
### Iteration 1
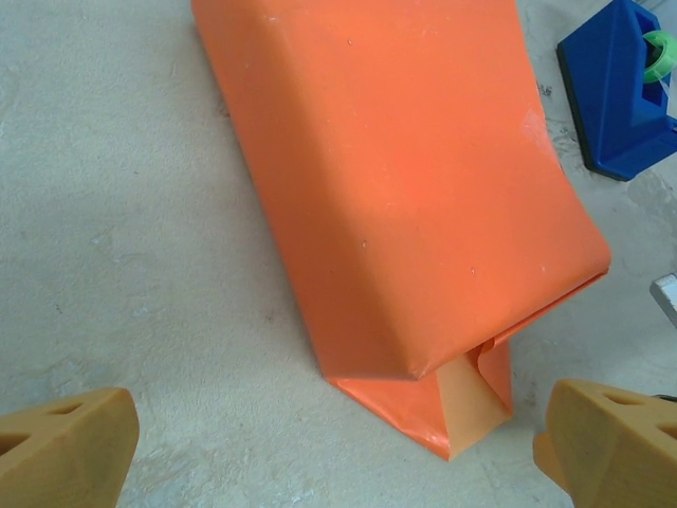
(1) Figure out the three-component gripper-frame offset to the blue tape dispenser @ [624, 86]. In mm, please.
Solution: right by 253 mm / up by 45 mm / forward by 319 mm

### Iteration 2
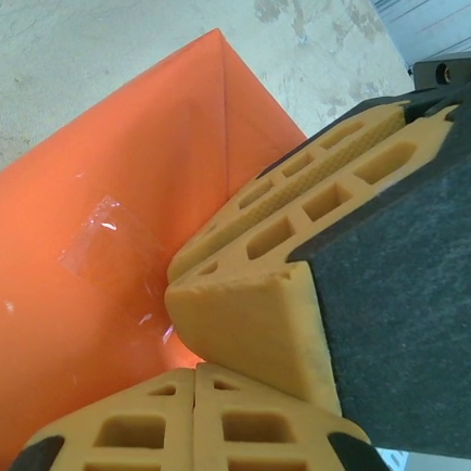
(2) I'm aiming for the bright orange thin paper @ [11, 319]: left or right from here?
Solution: left
